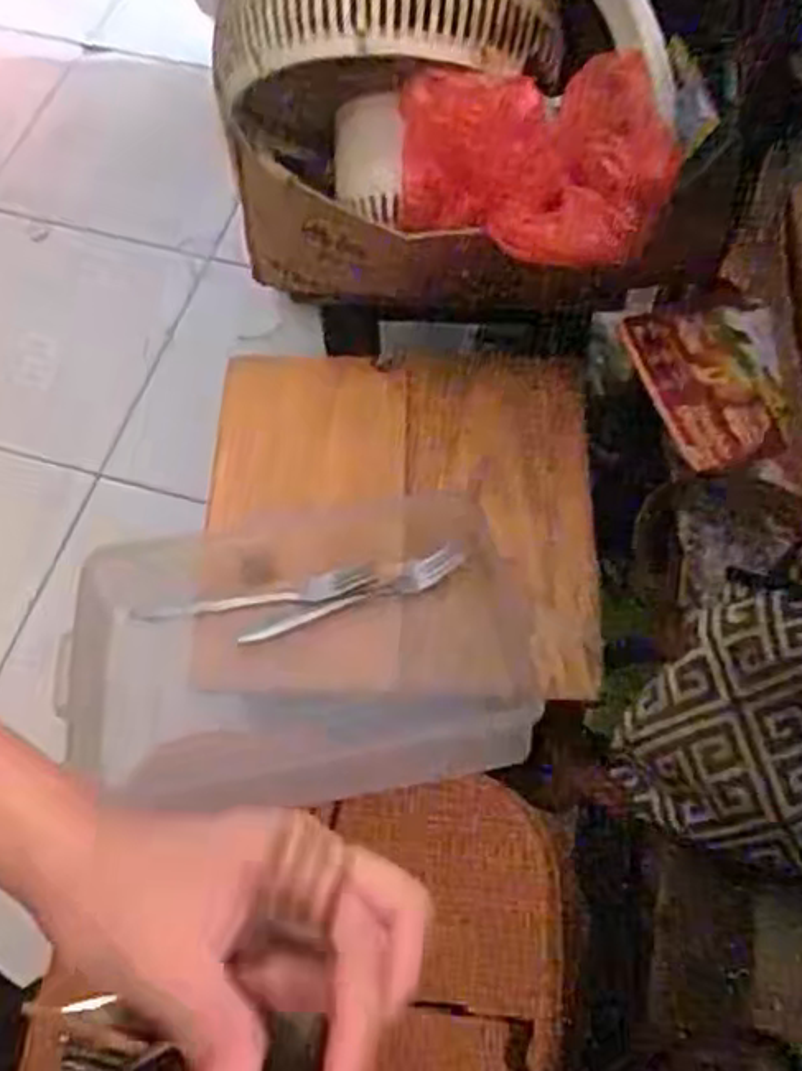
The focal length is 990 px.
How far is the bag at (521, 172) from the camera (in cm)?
64.3
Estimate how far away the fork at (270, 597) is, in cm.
69.3
